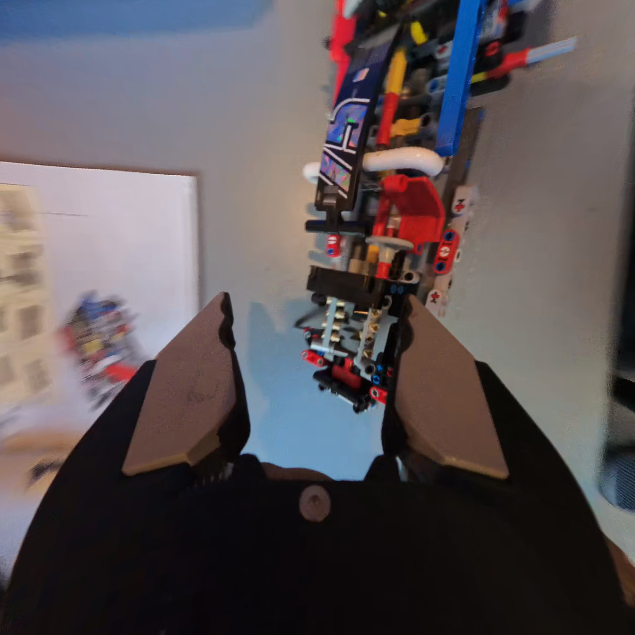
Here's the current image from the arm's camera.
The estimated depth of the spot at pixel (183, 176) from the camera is 20.2 centimeters.
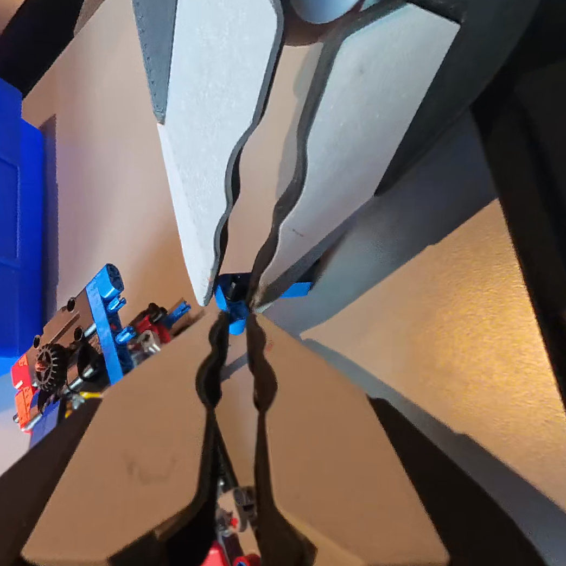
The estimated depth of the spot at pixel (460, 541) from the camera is 6.4 centimeters.
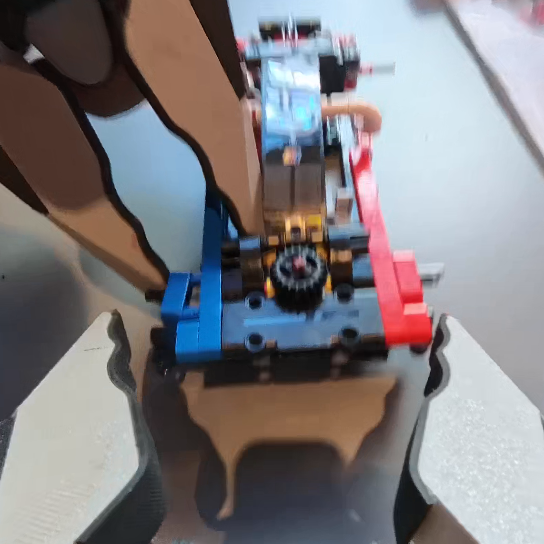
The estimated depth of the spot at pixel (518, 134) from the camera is 25.4 centimeters.
